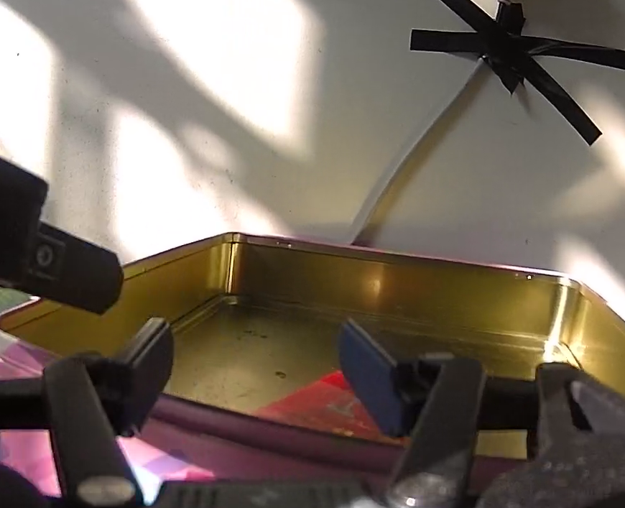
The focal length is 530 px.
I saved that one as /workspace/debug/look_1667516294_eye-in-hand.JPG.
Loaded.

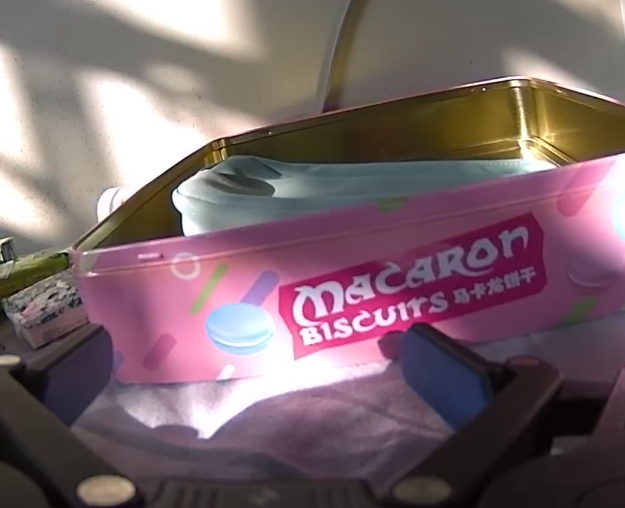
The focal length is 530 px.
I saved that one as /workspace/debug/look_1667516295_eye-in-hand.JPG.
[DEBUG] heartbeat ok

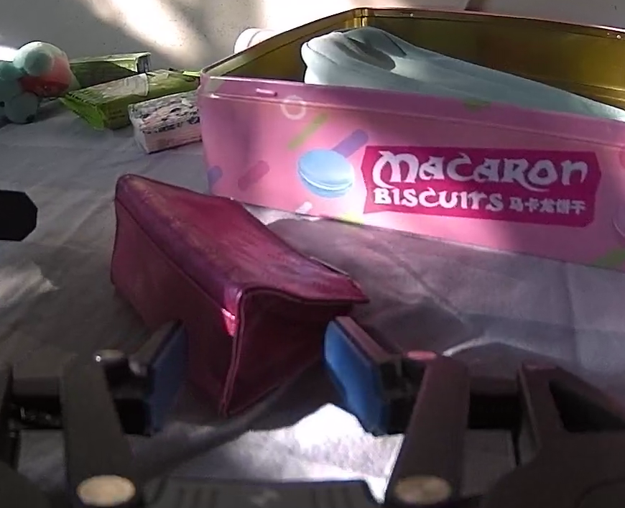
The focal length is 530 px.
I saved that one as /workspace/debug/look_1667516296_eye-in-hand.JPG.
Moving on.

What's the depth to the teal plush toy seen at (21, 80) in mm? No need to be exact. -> roughly 420 mm
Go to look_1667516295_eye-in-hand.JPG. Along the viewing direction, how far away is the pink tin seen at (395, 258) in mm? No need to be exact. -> roughly 206 mm
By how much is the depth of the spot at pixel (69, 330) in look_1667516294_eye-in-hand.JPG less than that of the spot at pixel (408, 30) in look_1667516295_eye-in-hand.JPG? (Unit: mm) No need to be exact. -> 242 mm
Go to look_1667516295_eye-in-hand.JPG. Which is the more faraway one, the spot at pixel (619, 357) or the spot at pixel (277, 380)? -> the spot at pixel (277, 380)
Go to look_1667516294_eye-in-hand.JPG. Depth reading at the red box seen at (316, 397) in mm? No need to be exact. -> roughly 270 mm
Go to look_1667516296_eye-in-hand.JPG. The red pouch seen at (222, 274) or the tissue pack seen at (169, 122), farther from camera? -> the tissue pack
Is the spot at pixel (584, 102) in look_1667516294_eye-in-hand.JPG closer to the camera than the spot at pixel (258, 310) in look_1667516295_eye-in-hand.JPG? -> no
